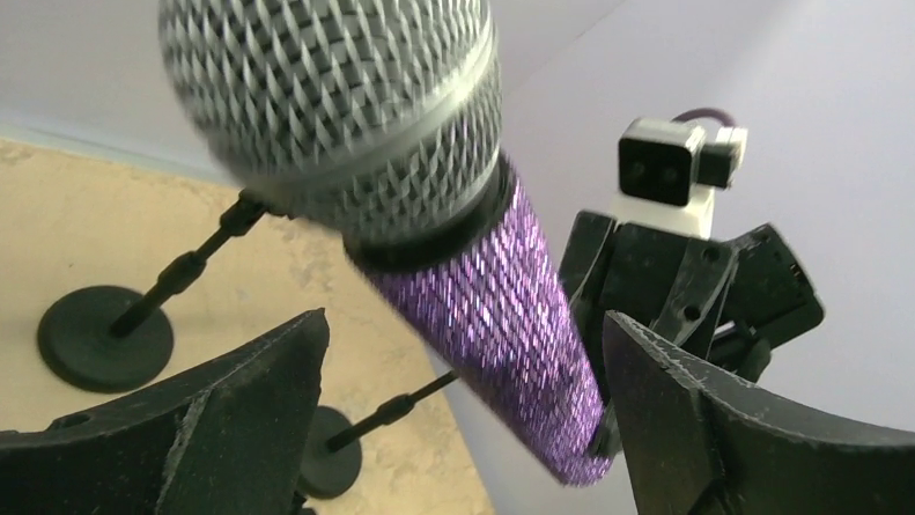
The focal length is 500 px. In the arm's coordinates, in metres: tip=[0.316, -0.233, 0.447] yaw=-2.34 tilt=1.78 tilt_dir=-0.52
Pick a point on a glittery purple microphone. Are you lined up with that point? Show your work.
Glittery purple microphone: pixel (331, 64)
Spot straight below the gripper: below the picture
Offset right in the picture ≈ -0.072 m
Offset up in the picture ≈ -0.053 m (measured in the arm's xy plane; from this camera angle, the point appears above the landing spot)
Picture right, in the arm's axes = (cos(yaw), sin(yaw)) = (cos(-2.34), sin(-2.34)) = (-0.696, -0.718)
Picture up, in the arm's axes = (-sin(yaw), cos(yaw)) = (0.718, -0.696)
Move = offset right × picture right + offset up × picture up = -0.072 × (-0.696, -0.718) + (-0.053) × (0.718, -0.696) = (0.012, 0.089) m
New position = tip + move = (0.316, -0.233) + (0.012, 0.089) = (0.328, -0.144) m
Distance to move = √(0.012² + 0.089²) = 0.090 m
Lined up (within 0.02 m)? 0.090 ≥ 0.02, so no
